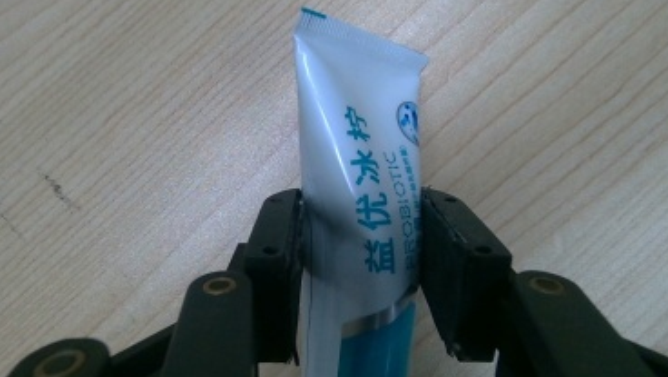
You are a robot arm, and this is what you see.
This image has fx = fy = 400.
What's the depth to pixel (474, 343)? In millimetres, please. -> Close to 74 millimetres.
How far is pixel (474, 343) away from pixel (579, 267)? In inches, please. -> Around 2.6 inches, point to point.
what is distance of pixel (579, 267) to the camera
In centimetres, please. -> It's roughly 11.9 centimetres from the lens.
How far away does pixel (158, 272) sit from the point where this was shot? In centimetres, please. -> Maybe 12.5 centimetres.
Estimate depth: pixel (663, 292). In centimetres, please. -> Depth: 11.8 centimetres.
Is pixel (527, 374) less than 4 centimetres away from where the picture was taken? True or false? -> false
